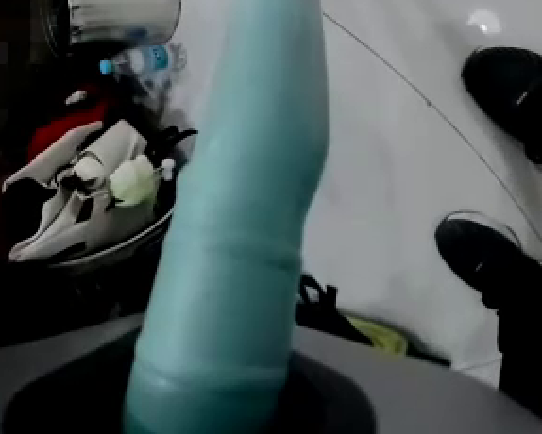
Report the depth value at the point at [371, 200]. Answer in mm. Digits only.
526
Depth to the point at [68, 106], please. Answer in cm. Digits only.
51.1
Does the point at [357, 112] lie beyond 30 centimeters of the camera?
yep
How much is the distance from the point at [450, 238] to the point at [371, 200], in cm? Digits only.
14.8
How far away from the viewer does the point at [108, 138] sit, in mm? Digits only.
499
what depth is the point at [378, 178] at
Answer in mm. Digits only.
499
